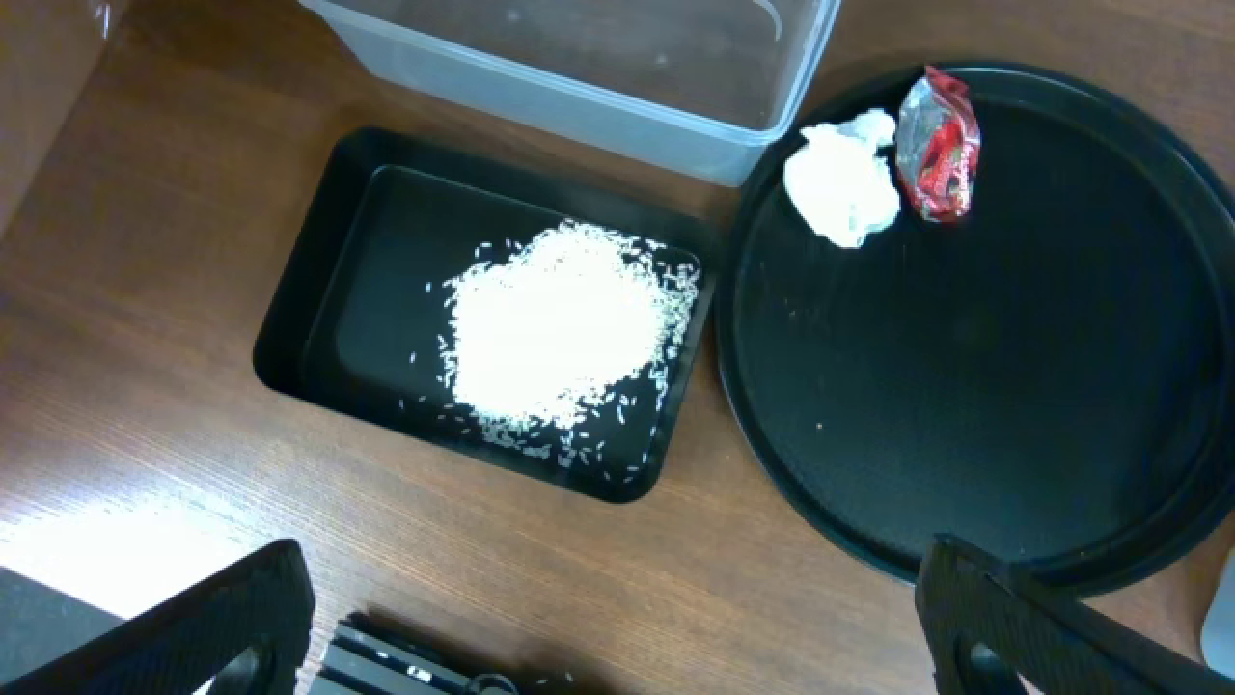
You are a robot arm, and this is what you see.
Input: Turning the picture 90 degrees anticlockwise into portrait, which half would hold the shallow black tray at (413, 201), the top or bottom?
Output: bottom
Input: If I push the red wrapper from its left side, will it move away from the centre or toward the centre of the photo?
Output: away from the centre
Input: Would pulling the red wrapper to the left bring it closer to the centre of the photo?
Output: yes
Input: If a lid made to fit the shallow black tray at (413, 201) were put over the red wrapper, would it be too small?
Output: no
